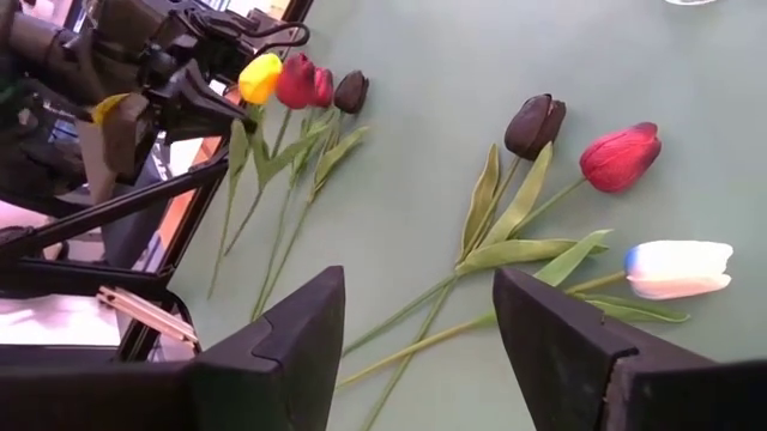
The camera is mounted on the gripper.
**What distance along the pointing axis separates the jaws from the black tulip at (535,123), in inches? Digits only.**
7.0

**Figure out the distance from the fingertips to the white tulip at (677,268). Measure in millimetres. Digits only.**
164

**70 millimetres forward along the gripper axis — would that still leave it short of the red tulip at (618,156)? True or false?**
True

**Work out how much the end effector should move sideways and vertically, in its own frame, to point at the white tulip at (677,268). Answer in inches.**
5.4 to the right and 1.6 down

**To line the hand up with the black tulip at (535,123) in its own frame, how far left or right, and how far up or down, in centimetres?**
8.9 to the right and 2.0 up

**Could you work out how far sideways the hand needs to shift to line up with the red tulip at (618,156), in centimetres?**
12.5 to the right

